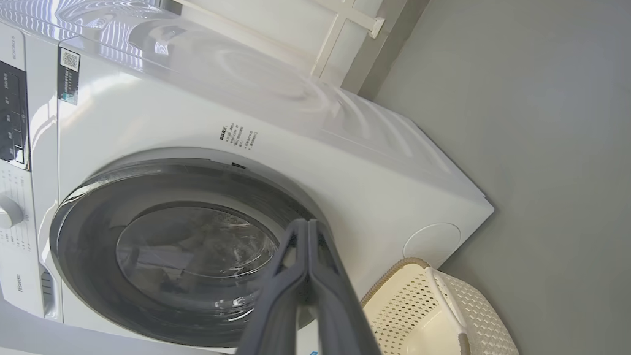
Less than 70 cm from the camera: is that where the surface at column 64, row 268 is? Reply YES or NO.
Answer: YES
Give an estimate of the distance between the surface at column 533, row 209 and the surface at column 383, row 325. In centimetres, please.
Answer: 34.0 cm
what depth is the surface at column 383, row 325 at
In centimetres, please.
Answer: 59.5 cm
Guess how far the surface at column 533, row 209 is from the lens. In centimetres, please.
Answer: 46.8 cm
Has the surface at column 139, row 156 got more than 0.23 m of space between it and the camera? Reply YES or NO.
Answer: YES
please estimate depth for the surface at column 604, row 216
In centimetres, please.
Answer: 37.8 cm
